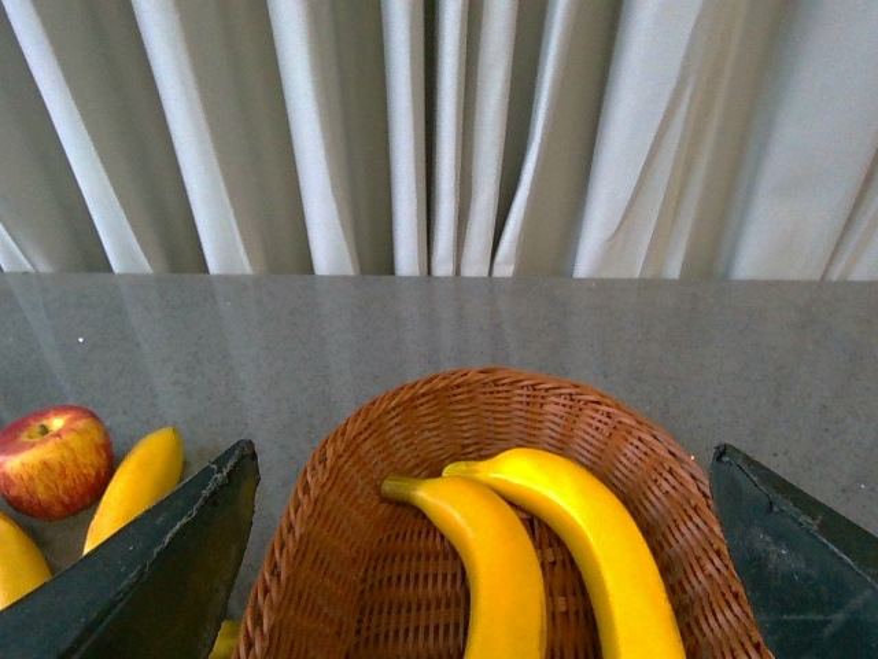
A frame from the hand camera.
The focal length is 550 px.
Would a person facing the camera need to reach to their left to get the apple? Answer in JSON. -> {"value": "no"}
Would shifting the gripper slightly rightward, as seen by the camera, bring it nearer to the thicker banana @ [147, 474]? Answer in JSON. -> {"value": "no"}
